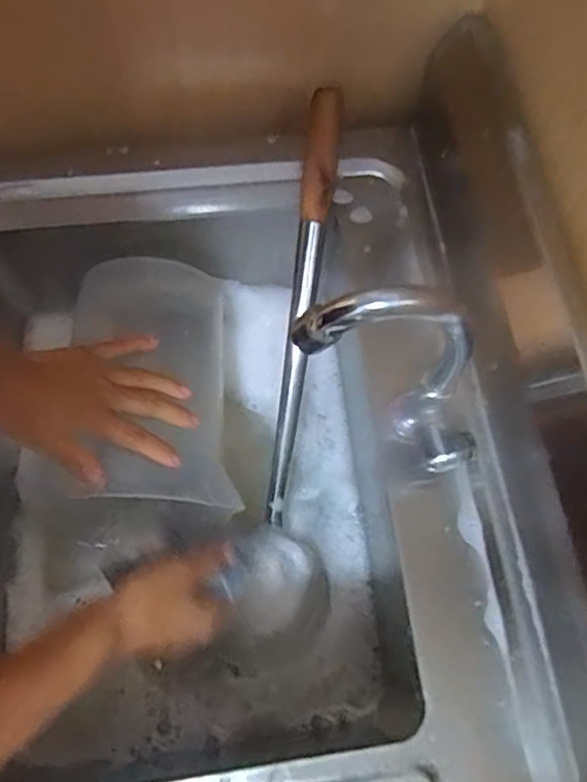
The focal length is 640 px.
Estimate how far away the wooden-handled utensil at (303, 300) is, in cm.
55.4
